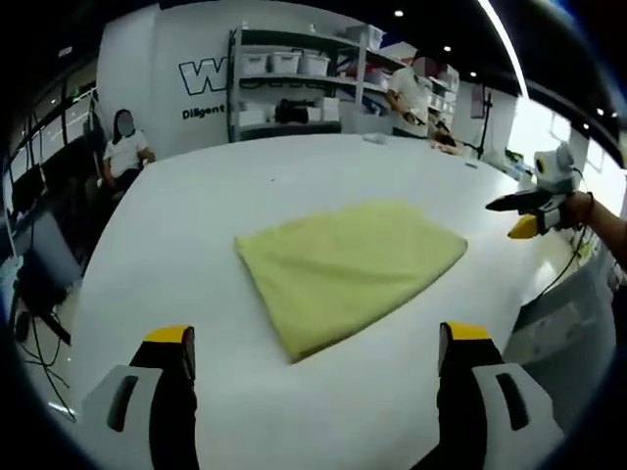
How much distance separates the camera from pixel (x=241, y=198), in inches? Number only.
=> 16.9
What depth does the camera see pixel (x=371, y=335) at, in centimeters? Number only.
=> 20.2
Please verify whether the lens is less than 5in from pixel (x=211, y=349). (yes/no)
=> no
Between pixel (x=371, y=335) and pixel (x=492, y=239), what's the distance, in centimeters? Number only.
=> 40.2
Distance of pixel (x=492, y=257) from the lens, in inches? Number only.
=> 12.4
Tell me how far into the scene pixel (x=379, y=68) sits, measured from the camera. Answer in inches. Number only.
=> 102.3
